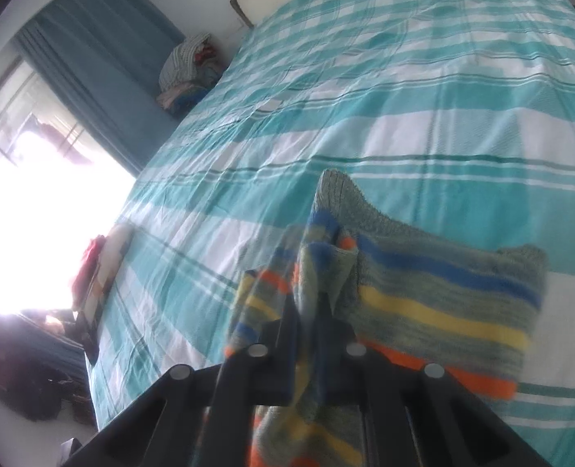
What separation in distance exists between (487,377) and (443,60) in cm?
39.8

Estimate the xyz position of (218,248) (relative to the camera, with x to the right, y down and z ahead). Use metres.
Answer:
(-0.085, 0.018, 0.302)

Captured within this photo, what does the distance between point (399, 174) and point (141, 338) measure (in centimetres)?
40.6

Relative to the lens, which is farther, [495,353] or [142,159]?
[142,159]

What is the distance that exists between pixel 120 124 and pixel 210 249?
174.0 cm

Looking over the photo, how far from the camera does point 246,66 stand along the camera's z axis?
3.395 feet

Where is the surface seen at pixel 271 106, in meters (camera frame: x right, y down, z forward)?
(-0.036, -0.266, 0.483)

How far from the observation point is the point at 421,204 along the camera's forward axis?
17.2cm

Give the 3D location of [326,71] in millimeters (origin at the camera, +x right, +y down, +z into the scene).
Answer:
(80, -355, 467)

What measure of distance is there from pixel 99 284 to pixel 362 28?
106.9 cm

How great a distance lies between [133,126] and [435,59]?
73.17 inches

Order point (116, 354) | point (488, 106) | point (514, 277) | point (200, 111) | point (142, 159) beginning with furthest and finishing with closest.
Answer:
1. point (142, 159)
2. point (200, 111)
3. point (116, 354)
4. point (488, 106)
5. point (514, 277)

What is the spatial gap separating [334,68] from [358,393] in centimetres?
57.2

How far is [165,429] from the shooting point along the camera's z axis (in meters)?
0.04

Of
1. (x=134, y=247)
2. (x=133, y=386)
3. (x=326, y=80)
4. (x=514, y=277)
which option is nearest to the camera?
(x=514, y=277)

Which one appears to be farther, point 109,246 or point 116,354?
point 109,246

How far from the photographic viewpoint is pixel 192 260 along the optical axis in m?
0.33

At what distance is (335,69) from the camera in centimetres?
44.9

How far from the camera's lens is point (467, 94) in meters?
0.19

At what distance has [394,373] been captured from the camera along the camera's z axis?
60 millimetres

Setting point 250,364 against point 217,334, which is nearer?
point 250,364

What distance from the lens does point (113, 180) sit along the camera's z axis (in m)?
2.21

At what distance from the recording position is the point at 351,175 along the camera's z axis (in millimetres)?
235
